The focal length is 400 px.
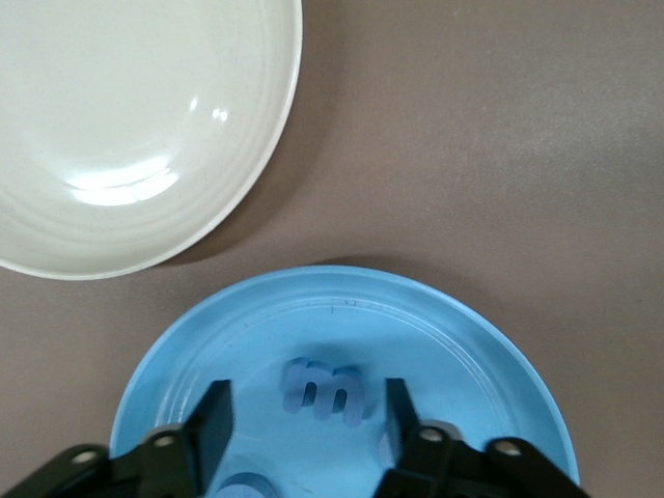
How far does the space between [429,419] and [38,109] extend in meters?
0.233

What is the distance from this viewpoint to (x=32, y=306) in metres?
0.200

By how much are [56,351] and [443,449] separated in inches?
7.66

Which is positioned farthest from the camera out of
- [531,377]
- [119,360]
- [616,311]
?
[119,360]

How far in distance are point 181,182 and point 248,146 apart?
3.9 cm

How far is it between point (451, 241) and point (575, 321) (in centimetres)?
6.6

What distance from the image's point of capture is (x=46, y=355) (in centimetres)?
20.2

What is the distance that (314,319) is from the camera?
17.9cm

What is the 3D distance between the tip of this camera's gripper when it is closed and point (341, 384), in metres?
0.020

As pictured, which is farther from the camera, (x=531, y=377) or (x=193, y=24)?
(x=193, y=24)

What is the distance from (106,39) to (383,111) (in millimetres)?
132

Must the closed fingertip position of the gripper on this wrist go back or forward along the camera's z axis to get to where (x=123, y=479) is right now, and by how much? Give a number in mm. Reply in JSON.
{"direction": "back", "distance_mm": 61}

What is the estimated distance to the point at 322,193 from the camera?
18.3 centimetres

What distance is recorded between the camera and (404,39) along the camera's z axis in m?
0.173

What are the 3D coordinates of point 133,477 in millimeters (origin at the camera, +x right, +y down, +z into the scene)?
(-52, 59, 103)

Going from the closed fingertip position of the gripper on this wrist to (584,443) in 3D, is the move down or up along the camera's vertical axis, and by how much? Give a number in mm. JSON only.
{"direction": "down", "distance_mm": 29}

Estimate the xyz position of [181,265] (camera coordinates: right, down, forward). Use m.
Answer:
(-0.073, 0.007, 0.191)

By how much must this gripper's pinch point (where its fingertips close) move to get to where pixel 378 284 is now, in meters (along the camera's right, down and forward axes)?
(0.028, -0.046, -0.002)

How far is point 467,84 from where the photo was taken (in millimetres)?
173

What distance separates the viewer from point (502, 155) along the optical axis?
174 mm

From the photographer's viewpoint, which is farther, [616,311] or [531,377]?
[616,311]

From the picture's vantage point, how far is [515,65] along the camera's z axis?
170mm

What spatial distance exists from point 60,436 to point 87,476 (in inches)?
5.54

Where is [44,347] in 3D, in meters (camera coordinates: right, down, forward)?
(-0.147, 0.049, 0.202)

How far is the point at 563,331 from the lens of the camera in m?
0.179

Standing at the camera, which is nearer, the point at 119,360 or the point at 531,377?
the point at 531,377

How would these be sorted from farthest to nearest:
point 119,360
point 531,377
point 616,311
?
point 119,360 > point 616,311 > point 531,377
